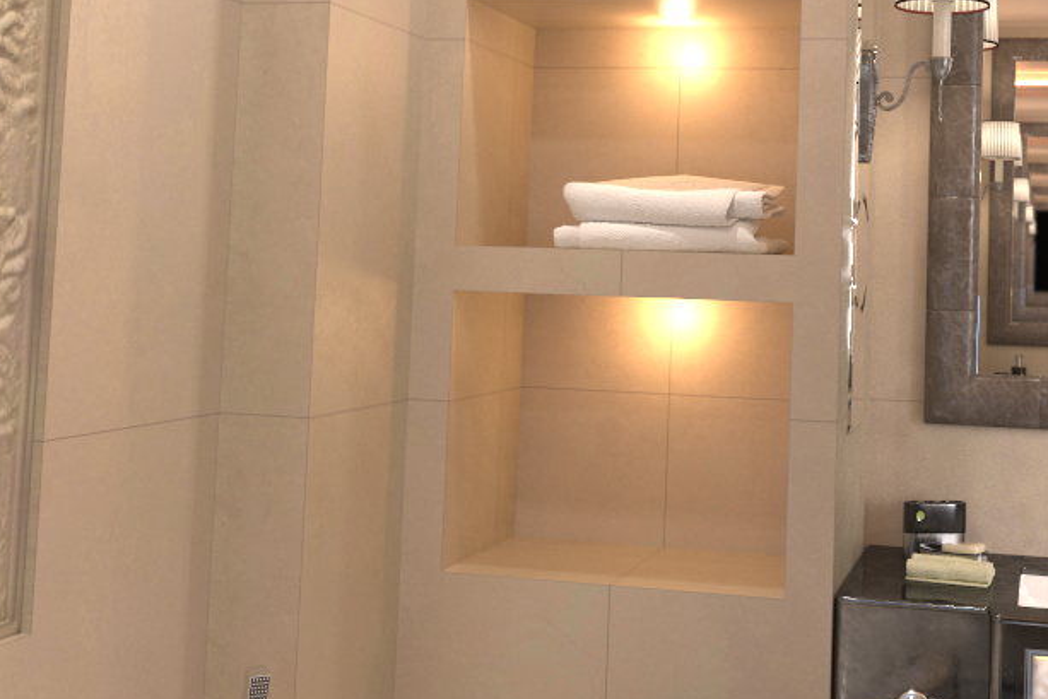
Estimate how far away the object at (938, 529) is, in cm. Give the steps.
Edges: (903, 529), (965, 529)
Physical size ≈ 11.7 cm
Size in pixels = 965 - 903 = 62 px
Focal length ≈ 1520 px
Depth = focal length · physical size / size in pixels = 1520 · 11.7 / 62 = 286.8 cm
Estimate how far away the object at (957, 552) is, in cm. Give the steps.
Edges: (919, 549), (986, 552)
Physical size ≈ 12.2 cm
Size in pixels = √((986 - 919)² + (552 - 549)²) = 67 px
Depth = focal length · physical size / size in pixels = 1520 · 12.2 / 67 = 276.8 cm
